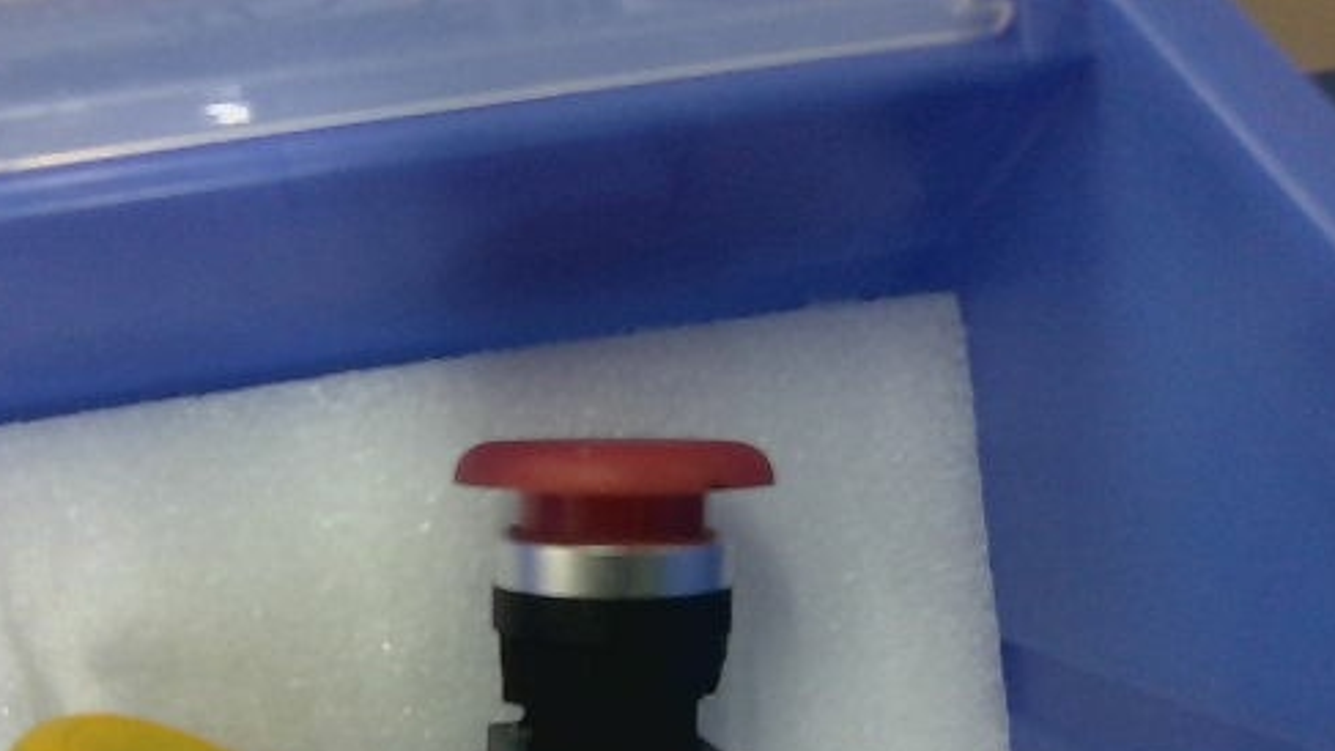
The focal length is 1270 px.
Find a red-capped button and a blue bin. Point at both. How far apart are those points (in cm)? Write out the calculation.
Red-capped button: pixel (593, 491), depth: about 13.8 cm
Blue bin: pixel (1056, 135), depth: about 14.6 cm
Offset in the image plane: about 6.8 cm
Depth offset = 14.6 - 13.8 = 0.8 cm
Straight-line distance = sqrt(offset in the image plane^2 + depth offset^2) = sqrt(6.8^2 + 0.8^2) = 6.8 cm
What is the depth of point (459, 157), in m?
0.137
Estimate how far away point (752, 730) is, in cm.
18.6
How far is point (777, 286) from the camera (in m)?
0.177
